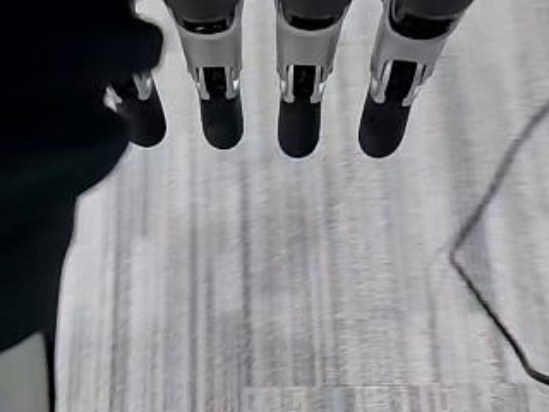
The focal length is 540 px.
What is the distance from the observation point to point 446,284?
0.635 m

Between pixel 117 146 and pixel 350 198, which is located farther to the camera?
pixel 350 198

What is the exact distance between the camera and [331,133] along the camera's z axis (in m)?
0.729

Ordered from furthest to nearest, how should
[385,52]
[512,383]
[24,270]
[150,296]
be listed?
1. [150,296]
2. [512,383]
3. [385,52]
4. [24,270]

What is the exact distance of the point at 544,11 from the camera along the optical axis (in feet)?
2.501

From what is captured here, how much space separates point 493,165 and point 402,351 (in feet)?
0.843

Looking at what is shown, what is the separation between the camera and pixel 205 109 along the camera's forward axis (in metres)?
0.184

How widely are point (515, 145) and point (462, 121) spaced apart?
0.232 ft

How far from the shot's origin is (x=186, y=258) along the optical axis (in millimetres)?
692

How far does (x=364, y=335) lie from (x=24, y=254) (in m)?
0.600

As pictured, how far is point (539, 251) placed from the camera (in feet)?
2.091

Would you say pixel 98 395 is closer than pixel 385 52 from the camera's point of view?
No

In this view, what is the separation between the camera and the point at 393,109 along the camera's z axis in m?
0.173

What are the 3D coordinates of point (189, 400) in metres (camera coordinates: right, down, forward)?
(-0.103, 0.235, 0.626)

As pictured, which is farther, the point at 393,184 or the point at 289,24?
the point at 393,184

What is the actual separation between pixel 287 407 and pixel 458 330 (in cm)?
21.7

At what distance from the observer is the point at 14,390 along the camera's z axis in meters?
0.062

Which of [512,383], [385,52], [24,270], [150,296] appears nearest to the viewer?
[24,270]

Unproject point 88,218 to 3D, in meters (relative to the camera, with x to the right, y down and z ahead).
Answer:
(-0.255, 0.019, 0.734)

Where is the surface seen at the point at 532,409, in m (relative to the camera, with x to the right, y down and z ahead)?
(0.281, 0.222, 0.575)

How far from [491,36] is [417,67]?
2.209 feet

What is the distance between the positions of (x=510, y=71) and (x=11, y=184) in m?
0.771

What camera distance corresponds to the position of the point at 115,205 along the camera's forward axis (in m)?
0.735
